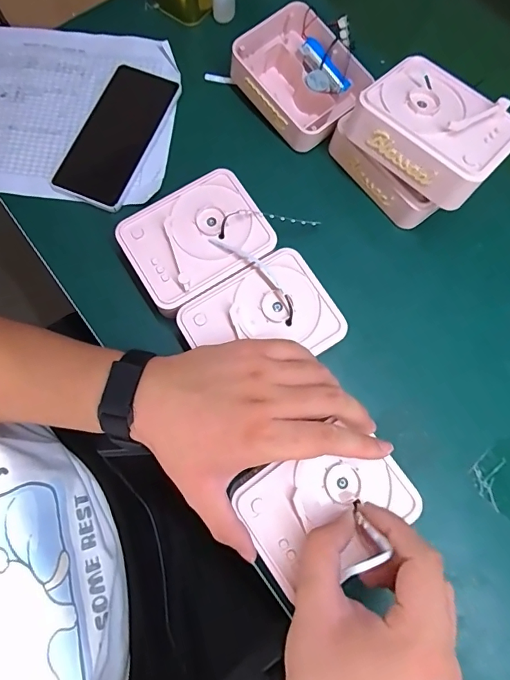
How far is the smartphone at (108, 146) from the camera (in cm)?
47.0
